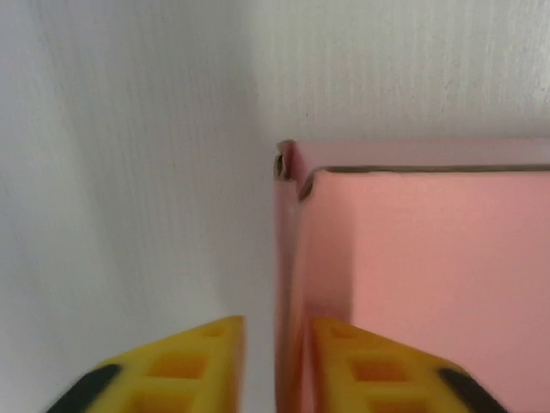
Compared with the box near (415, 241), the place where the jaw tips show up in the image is lower.
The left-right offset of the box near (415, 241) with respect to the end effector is 47 mm to the right.
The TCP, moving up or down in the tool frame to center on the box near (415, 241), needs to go 10 mm up.
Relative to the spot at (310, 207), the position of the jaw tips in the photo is lower.
